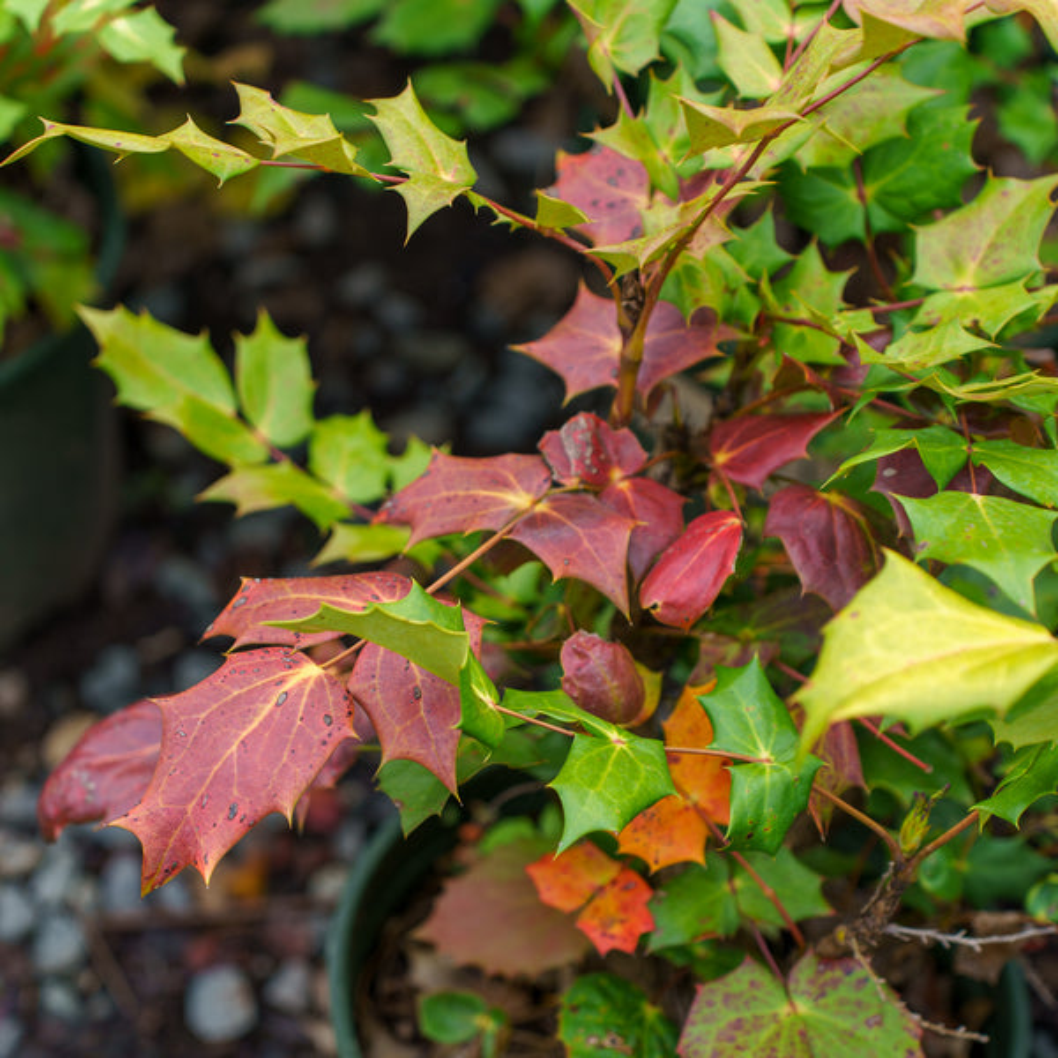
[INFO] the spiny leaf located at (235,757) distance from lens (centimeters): 32.9
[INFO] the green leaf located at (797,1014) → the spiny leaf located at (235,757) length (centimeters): 14.4
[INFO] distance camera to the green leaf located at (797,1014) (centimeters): 37.3
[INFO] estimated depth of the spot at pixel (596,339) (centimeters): 40.3
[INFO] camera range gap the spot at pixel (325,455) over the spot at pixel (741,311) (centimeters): 9.4
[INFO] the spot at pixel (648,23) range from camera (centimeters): 38.9
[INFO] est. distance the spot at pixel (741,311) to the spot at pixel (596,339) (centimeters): 4.2
